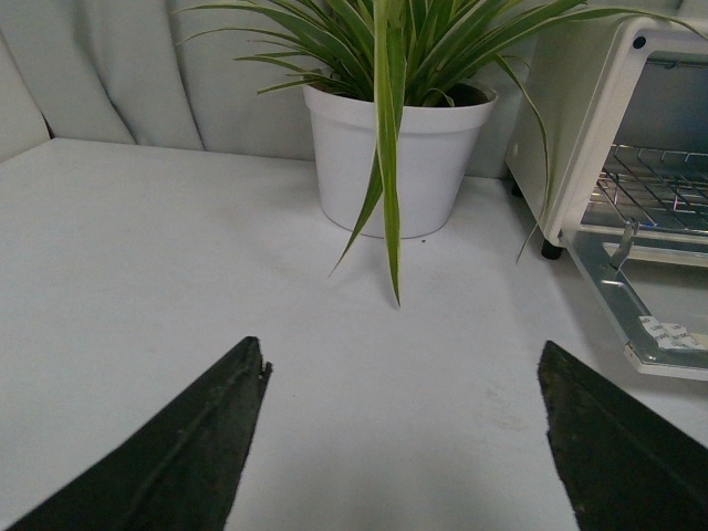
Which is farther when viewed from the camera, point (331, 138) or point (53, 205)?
point (53, 205)

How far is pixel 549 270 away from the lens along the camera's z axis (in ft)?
1.349

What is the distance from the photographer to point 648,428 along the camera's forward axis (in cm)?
7.0

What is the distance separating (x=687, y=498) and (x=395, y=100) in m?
0.282

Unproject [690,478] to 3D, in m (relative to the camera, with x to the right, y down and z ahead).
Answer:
(0.048, 0.029, 0.062)

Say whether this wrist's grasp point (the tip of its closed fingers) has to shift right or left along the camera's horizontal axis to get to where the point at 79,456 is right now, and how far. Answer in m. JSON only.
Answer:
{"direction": "left", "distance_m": 0.156}

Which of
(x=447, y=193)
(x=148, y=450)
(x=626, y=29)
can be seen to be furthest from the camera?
(x=447, y=193)

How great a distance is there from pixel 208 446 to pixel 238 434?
0.015 meters

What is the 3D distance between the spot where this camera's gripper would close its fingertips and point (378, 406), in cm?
18.0

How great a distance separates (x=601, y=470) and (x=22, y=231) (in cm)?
51.0

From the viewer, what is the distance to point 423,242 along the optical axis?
1.457 ft

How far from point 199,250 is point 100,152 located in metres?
0.329

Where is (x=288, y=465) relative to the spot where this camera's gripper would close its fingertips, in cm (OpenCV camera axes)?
(-4.4, 8.2, 13.3)

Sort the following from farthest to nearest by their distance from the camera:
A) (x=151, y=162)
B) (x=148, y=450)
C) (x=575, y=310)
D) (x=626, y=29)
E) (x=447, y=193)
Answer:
(x=151, y=162), (x=447, y=193), (x=575, y=310), (x=626, y=29), (x=148, y=450)

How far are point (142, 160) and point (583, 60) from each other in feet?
1.745

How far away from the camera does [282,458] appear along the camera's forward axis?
0.780 feet

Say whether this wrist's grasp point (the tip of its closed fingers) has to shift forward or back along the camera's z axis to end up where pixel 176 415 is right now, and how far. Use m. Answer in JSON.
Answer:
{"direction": "back", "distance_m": 0.031}

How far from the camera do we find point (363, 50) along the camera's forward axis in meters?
0.355

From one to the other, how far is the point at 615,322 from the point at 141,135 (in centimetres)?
61.5

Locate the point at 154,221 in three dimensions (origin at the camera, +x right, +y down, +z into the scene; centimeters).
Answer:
(-20.6, -5.2, 45.5)

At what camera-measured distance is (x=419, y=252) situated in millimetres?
427

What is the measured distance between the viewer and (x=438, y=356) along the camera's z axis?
31.0cm

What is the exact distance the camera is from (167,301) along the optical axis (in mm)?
347

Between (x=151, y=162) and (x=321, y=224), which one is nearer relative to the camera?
(x=321, y=224)

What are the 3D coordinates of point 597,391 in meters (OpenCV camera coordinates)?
(0.044, 0.021, 0.079)

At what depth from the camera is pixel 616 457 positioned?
7.4cm

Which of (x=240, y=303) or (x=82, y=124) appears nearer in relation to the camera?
(x=240, y=303)
